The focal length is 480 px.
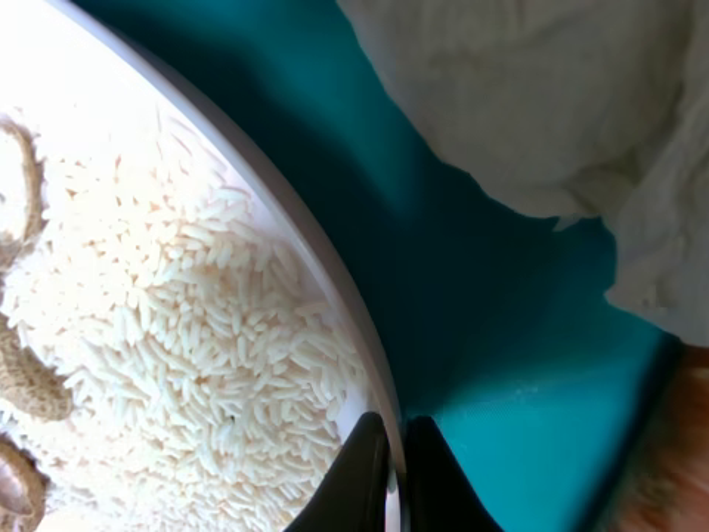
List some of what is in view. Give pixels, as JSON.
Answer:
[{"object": "crumpled white tissue", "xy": [634, 135]}, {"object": "pale plate", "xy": [344, 318]}]

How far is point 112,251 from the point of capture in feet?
0.35

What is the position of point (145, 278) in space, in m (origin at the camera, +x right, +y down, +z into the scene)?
(-0.044, 0.003, 0.105)

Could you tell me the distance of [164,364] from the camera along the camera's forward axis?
0.11m

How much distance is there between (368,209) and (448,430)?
52mm

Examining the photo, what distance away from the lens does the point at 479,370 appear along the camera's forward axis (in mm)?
94

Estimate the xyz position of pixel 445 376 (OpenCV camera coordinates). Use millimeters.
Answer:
(19, 23, 97)

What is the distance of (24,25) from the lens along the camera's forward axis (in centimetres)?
9.2

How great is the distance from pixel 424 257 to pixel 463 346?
0.02 meters

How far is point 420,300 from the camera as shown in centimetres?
9.2

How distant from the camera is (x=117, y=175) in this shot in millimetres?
99

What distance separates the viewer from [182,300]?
10.4 centimetres

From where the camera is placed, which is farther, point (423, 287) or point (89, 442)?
point (89, 442)

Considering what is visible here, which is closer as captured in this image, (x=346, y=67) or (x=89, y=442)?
(x=346, y=67)

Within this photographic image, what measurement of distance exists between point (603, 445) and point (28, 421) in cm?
14.3

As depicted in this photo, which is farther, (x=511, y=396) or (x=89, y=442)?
(x=89, y=442)

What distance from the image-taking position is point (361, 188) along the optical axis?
86mm

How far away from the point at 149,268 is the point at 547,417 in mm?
88
